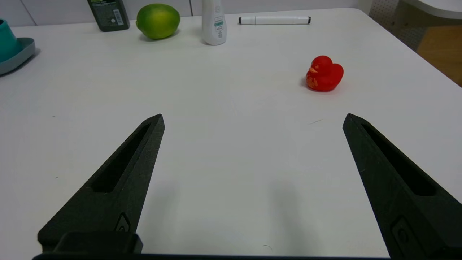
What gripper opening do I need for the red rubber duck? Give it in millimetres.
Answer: 42 mm
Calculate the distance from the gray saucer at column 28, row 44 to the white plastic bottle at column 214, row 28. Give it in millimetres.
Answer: 353 mm
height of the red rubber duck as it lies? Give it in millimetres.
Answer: 42 mm
